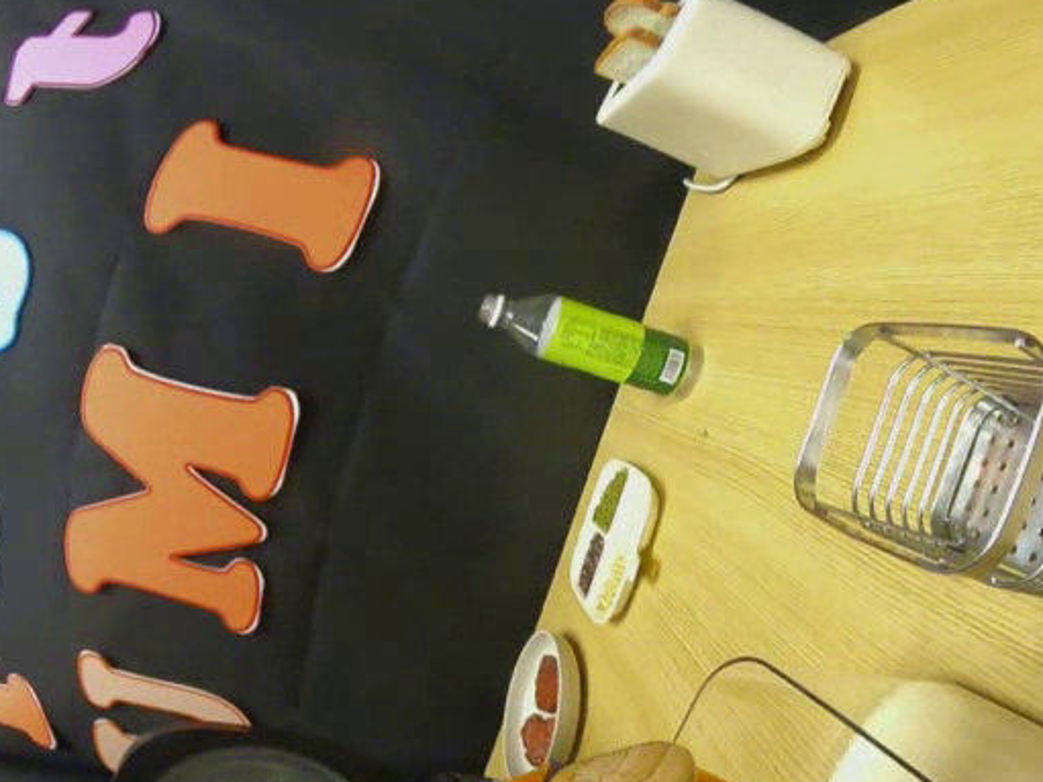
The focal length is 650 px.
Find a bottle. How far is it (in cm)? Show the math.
Position in the image: (570, 335)
Opposite edges: (481, 306), (688, 369)
Apparent size = √((688 − 481)² + (369 − 306)²) = 216 px
Physical size ≈ 17.6 cm
Depth = focal length × physical size / apparent size = 650 × 17.6 / 216 = 53.0 cm
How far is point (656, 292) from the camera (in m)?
0.703
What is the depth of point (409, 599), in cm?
77.4
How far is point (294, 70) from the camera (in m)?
0.554
